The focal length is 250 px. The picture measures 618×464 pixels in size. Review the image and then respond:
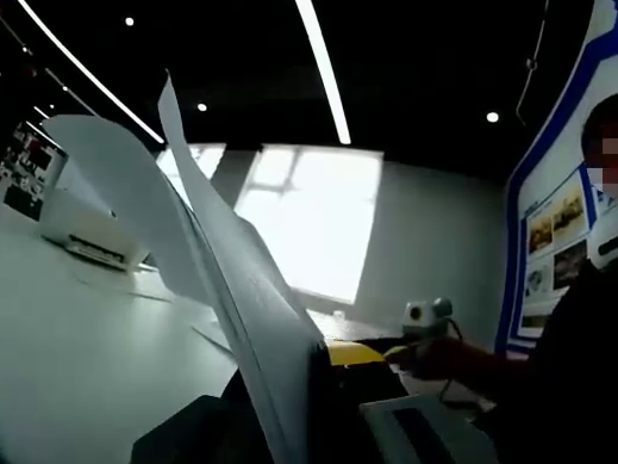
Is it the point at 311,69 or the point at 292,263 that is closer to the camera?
the point at 311,69

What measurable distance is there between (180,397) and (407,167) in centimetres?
301.1

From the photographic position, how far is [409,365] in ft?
1.185

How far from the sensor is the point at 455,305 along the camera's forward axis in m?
2.066

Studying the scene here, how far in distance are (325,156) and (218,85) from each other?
5.453ft

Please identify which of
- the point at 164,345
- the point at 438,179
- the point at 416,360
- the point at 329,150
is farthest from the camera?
the point at 329,150

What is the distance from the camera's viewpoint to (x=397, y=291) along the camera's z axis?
2299mm

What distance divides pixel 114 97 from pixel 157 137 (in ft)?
4.060

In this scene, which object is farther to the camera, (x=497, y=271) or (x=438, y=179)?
(x=438, y=179)

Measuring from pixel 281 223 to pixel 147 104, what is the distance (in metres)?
3.013

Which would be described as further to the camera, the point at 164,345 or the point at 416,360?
the point at 416,360

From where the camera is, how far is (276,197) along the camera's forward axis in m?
3.085

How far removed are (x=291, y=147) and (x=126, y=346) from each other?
11.064ft

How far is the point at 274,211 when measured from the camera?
3022 mm

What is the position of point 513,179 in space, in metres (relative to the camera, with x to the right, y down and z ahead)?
(2.402, -0.580, 2.167)

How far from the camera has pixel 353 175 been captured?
2.897 meters

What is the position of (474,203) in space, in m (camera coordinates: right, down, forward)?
(1.846, -0.299, 2.352)

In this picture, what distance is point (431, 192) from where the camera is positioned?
8.354 feet

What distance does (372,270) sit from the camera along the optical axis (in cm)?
244.9

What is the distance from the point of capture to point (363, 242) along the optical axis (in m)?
2.579

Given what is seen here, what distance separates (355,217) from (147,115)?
12.575 ft

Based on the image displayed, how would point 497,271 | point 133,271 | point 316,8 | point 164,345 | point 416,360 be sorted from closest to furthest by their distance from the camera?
point 164,345 → point 416,360 → point 133,271 → point 316,8 → point 497,271

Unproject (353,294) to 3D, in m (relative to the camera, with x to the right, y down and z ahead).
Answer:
(0.436, 0.614, 2.418)
